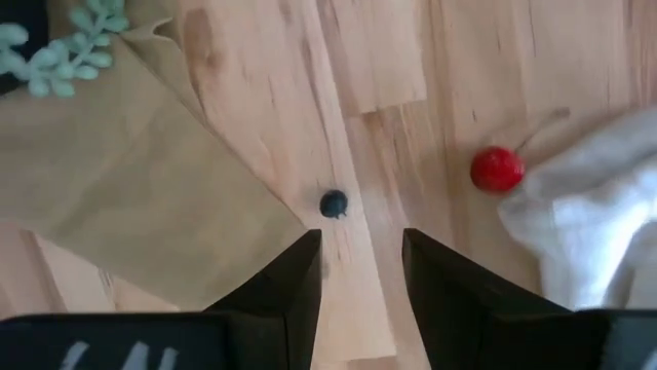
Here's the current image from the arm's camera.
Not the length, the width: how wide is the tiny dark round berry at <333, 204>? -> Approximately 1.5 centimeters
In this picture, how far from the camera is the small red berry at <497, 169>? -> Approximately 14.9 centimeters
Say the depth of the tan paper sheet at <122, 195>. -> Approximately 19.9 centimeters
I need to know which of the tiny dark round berry at <333, 204> and the crumpled white cloth is farther from the camera. -> The tiny dark round berry
